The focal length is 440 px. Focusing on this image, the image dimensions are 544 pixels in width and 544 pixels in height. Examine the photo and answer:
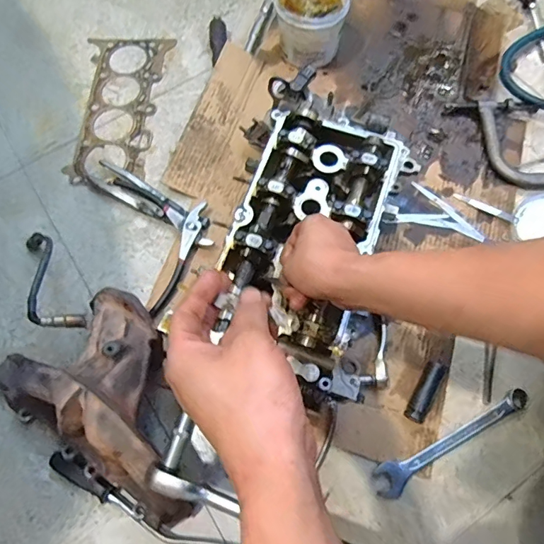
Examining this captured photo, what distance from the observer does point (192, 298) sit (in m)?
0.300

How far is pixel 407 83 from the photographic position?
0.776m

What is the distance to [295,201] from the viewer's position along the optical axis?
0.547 meters

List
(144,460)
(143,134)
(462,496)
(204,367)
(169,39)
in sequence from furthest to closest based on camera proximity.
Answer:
1. (169,39)
2. (143,134)
3. (462,496)
4. (144,460)
5. (204,367)

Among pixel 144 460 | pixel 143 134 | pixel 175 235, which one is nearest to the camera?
pixel 144 460

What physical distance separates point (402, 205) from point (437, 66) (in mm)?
298

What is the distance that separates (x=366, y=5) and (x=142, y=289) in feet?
2.196

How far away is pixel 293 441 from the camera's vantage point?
21.3cm

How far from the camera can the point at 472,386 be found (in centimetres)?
57.6

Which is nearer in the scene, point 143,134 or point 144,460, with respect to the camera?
point 144,460

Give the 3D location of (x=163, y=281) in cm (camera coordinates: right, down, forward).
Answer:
(-16.0, 1.4, 64.1)

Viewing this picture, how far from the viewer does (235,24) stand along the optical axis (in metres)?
0.839

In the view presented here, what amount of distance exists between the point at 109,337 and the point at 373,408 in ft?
1.127

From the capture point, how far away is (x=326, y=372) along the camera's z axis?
445 mm

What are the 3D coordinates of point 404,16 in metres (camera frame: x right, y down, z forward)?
(0.251, -0.483, 0.829)

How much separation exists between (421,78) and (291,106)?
0.324m

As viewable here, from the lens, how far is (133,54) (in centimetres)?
82.5

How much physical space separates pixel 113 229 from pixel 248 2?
1.764 ft

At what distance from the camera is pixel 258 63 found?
79.2cm

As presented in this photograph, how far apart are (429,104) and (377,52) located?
0.143 m

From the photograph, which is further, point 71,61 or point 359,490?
point 71,61

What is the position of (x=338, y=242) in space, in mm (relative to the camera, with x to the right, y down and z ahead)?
(61, -27, 399)

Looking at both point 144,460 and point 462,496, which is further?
point 462,496
